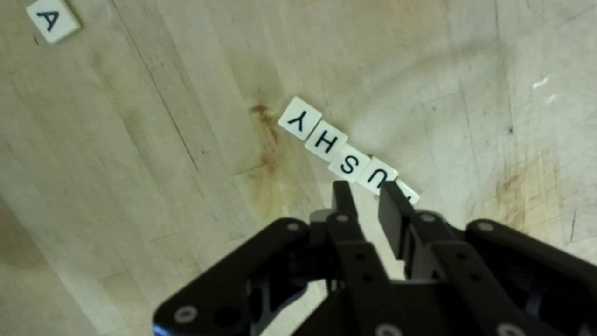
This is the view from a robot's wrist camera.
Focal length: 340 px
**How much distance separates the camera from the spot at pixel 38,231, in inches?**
Depth: 8.7in.

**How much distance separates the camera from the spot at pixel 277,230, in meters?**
It's roughly 0.117m from the lens.

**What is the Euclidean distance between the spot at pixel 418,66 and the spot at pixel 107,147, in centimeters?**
Roughly 18.3cm.

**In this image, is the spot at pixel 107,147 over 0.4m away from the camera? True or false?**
False

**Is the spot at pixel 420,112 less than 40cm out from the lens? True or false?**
True

